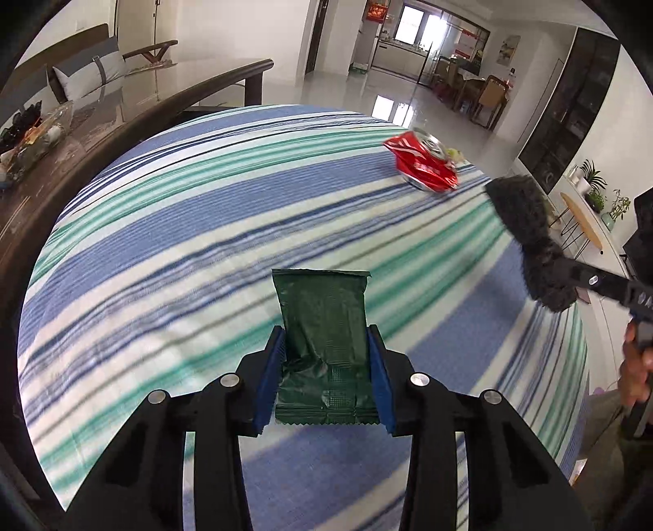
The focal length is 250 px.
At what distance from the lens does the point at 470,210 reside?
270 mm

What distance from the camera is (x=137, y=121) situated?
0.792 feet

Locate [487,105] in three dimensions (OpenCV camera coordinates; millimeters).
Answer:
(2460, -2555, 2557)

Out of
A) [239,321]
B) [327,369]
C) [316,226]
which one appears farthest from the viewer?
[316,226]

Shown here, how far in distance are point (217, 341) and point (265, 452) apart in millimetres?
69

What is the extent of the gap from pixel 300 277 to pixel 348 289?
2.6 centimetres

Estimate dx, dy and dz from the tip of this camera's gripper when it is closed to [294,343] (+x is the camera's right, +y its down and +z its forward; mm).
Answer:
(-15, -1, -13)

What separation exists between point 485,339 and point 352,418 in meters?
0.136

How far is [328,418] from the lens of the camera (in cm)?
9.9

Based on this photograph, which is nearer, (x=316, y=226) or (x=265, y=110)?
(x=316, y=226)

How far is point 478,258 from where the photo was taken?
221mm

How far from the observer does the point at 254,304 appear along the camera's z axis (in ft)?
0.499

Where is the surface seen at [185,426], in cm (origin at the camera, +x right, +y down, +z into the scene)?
(-4.6, 5.0, 6.1)

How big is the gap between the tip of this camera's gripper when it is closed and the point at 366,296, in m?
0.053

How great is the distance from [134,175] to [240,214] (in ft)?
0.518

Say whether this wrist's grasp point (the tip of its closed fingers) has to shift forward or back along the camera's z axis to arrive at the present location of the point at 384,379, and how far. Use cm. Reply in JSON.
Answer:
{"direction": "back", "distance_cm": 4.7}

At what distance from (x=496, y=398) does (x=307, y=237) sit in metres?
0.164

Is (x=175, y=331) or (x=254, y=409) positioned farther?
(x=175, y=331)

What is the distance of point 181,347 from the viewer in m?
0.126

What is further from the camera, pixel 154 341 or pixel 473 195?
pixel 473 195

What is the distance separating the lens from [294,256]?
179 millimetres

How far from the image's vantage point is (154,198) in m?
0.189

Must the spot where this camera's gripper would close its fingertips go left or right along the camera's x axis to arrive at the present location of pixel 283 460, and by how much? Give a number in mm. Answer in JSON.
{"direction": "left", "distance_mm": 22}

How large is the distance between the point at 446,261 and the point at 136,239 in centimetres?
26.9

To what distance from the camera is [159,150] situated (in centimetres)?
23.6

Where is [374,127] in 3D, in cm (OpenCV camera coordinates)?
(8.2, -25.1, 37.1)

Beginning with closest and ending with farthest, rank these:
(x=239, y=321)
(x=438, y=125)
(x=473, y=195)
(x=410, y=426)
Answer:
(x=410, y=426) → (x=239, y=321) → (x=473, y=195) → (x=438, y=125)
